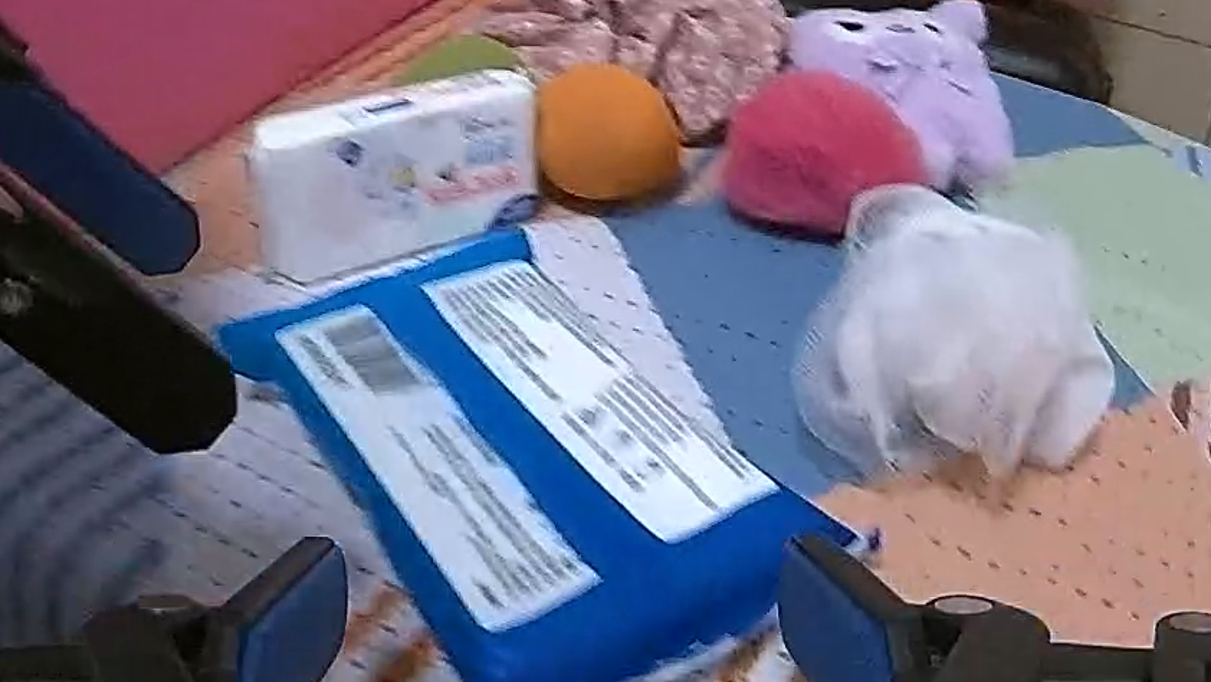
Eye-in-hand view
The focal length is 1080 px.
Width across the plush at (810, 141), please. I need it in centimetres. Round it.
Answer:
Looks like 6 centimetres.
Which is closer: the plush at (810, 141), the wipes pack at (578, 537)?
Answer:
the wipes pack
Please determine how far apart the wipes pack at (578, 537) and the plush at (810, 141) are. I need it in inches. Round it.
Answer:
~6 inches
